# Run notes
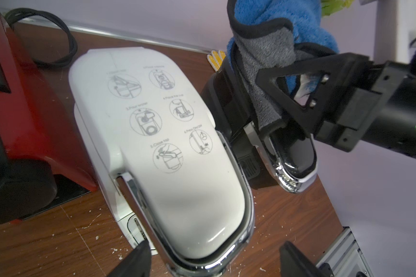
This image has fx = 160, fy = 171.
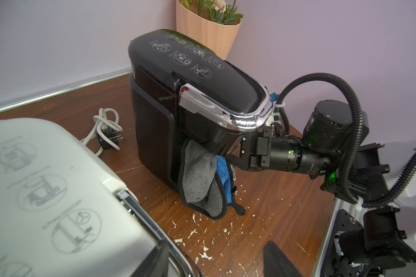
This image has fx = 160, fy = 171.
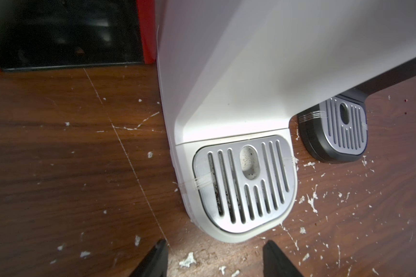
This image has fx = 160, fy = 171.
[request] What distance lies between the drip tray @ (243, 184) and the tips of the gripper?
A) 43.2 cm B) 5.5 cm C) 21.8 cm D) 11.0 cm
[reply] B
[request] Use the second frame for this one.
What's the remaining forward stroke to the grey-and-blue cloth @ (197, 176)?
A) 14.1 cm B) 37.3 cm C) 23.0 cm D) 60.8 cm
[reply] A
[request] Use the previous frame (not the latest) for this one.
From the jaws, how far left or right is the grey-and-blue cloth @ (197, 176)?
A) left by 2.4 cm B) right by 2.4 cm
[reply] A
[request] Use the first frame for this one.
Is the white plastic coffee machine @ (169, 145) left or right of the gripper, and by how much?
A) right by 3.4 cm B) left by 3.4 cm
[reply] B
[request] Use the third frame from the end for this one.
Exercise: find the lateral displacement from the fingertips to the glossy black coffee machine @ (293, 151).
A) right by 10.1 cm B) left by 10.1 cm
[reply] A
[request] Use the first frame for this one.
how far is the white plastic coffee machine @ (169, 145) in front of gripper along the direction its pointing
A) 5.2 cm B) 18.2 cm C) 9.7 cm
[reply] A
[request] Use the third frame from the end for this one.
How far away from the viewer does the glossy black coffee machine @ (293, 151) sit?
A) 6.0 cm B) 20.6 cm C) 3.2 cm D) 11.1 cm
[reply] B
